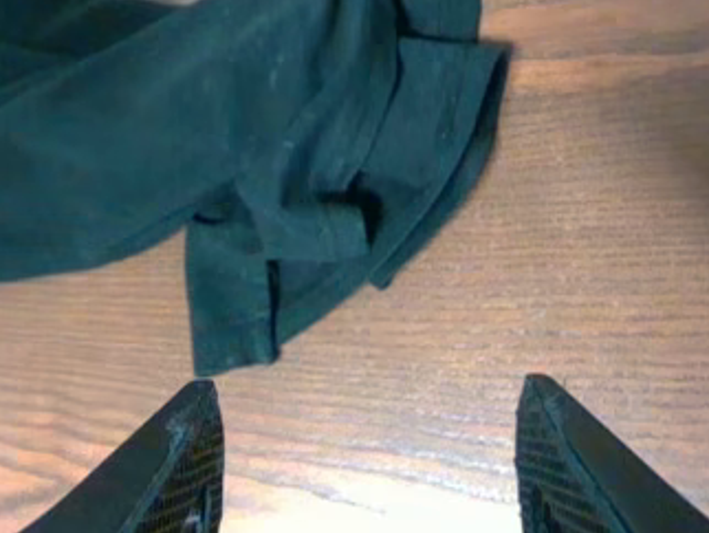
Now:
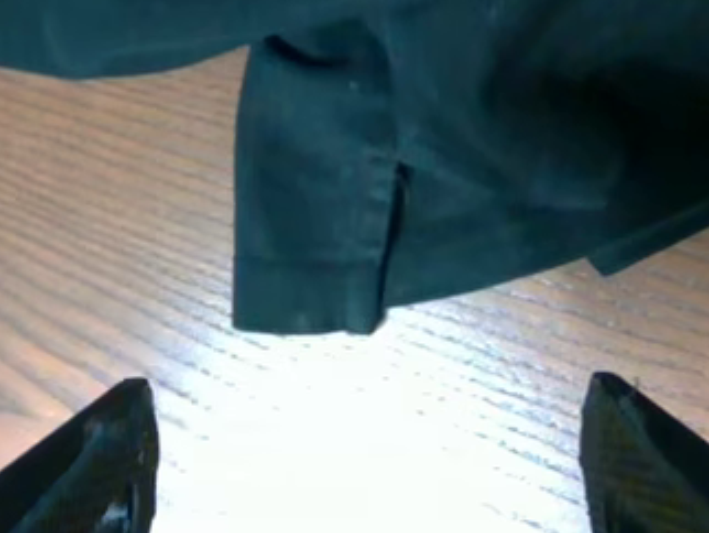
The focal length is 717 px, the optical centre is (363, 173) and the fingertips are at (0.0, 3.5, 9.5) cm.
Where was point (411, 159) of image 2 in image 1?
[271, 255]
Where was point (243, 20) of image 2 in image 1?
[170, 203]
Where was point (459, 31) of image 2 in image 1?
[264, 178]
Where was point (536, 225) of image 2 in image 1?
[339, 273]
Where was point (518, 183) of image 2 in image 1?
[320, 250]
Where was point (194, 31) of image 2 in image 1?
[150, 215]
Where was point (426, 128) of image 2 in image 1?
[272, 235]
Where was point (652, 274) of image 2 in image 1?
[408, 284]
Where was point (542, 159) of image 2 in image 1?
[330, 236]
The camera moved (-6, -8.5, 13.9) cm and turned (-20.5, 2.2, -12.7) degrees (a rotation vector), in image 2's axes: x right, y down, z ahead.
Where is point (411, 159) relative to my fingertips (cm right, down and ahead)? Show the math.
In image 1: (271, 255)
Lens distortion: small
With the camera's turn undone = (271, 255) rotated by (20.5, -2.2, 12.7) degrees = (253, -30)
Shift in y = -30 - 159 = -189 px
Pixels from centre = -30 - 173 = -203 px
Depth = (focal length · move down - pixels from centre · move ahead) / shift = (717 · (-8.5) - (-203) · 13.9) / (-189) = (-6094.5 - (-2821.7)) / (-189) = -3272.8 / (-189) = 17.3 cm
Right of the camera = (x - centre x) · depth / focal length = (411 - 363) · 17.3 / 717 = 1.2 cm
Down from the camera = (y - centre y) · depth / focal length = (159 - 173) · 17.3 / 717 = -0.3 cm
From the fingertips = (right, down, depth) - fingertips = (1.2, -0.3, 17.3) - (0.0, 3.5, 9.5) = (1.2, -3.8, 7.8) cm
Would the fingertips close on that exact spot? no
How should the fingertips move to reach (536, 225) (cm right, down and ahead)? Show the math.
In image 1: (339, 273)
Lens distortion: small
With the camera's turn undone = (339, 273) rotated by (20.5, -2.2, 12.7) degrees = (318, 4)
Shift in y = 4 - 225 = -221 px
Pixels from centre = 4 - 173 = -169 px
Depth = (focal length · move down - pixels from centre · move ahead) / shift = (717 · (-8.5) - (-169) · 13.9) / (-221) = (-6094.5 - (-2349.1)) / (-221) = -3745.4 / (-221) = 16.9 cm
Right of the camera = (x - centre x) · depth / focal length = (536 - 363) · 16.9 / 717 = 4.1 cm
Down from the camera = (y - centre y) · depth / focal length = (225 - 173) · 16.9 / 717 = 1.2 cm
From the fingertips = (right, down, depth) - fingertips = (4.1, 1.2, 16.9) - (0.0, 3.5, 9.5) = (4.1, -2.3, 7.4) cm
Would the fingertips close on that exact spot? no
